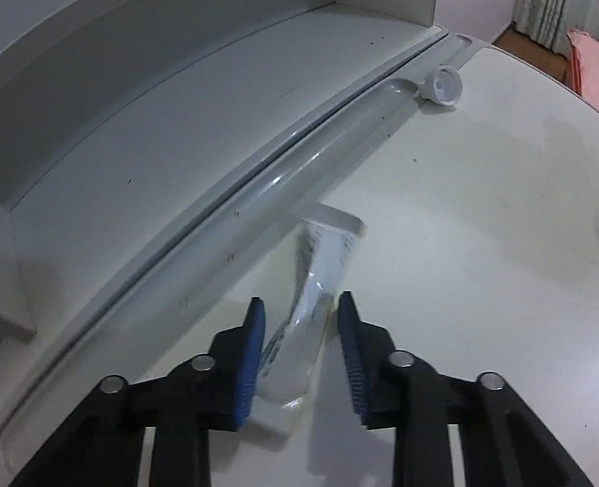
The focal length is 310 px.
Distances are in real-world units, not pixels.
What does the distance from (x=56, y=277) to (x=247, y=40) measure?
28.7 cm

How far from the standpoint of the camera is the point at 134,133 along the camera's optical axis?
206 millimetres

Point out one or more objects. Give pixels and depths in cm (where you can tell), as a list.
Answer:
- crumpled clear wrapper (314, 300)
- white desk (470, 280): 13.1 cm
- shallow groove (321, 151): 18.0 cm

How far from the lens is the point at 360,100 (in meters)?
0.204

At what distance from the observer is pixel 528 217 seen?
0.144m

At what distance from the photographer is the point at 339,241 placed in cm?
14.7

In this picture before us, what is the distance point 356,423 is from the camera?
108 mm

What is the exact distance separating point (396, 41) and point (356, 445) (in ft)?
1.102

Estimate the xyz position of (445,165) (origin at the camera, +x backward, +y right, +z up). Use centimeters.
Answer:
(-16.8, 8.9, 4.7)

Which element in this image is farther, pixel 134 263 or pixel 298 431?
pixel 134 263

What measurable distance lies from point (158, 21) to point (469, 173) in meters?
0.270

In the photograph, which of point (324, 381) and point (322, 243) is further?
point (322, 243)

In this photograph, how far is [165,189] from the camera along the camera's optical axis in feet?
0.568

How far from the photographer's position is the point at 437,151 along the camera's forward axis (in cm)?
17.3

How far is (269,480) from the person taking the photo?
0.318 feet

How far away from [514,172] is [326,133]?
5.08 inches

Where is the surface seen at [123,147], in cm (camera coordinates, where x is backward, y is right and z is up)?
(-19.9, -13.5, 7.2)
